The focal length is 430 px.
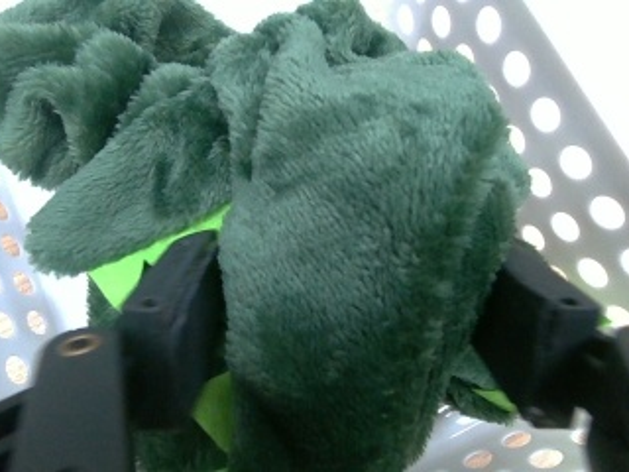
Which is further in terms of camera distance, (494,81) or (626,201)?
(494,81)

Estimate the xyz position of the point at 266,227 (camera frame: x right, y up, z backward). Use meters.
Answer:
(-0.008, 0.001, -0.068)

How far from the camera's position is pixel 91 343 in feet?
0.20

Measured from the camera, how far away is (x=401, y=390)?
2.43 inches

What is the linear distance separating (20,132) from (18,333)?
59mm

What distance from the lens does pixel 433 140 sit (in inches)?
2.51

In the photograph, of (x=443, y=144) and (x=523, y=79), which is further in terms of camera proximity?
(x=523, y=79)

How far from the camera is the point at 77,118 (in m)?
0.10

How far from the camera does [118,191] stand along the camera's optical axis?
90mm

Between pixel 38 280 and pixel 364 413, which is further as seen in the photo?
pixel 38 280

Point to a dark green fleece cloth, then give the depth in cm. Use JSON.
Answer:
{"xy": [350, 227], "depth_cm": 6.1}

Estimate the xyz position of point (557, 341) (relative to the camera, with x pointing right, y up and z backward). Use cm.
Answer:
(3.8, -1.7, -6.9)

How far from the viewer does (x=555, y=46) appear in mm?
101

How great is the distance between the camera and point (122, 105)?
10.6 centimetres

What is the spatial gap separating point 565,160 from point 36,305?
163 millimetres

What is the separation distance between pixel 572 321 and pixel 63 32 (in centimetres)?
12.8

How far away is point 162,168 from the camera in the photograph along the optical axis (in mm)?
94
